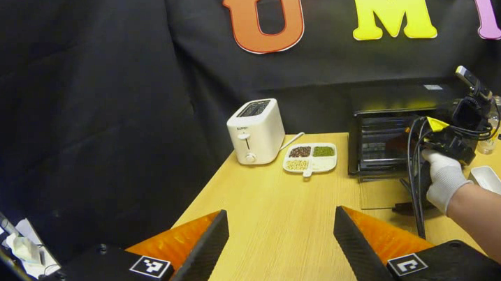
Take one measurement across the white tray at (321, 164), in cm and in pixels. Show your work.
Actual size ≈ 14.8 cm
Opposite edges: (283, 160), (336, 160)
Apparent size = 336 - 283 = 53 px
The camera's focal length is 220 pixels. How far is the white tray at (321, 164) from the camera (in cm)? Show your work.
Depth = focal length · actual size / apparent size = 220 · 14.8 / 53 = 61.4 cm
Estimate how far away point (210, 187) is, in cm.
55.9
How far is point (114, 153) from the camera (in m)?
0.60
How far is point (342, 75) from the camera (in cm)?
75.4
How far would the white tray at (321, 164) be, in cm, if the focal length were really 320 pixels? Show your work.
Depth = focal length · actual size / apparent size = 320 · 14.8 / 53 = 89.4 cm
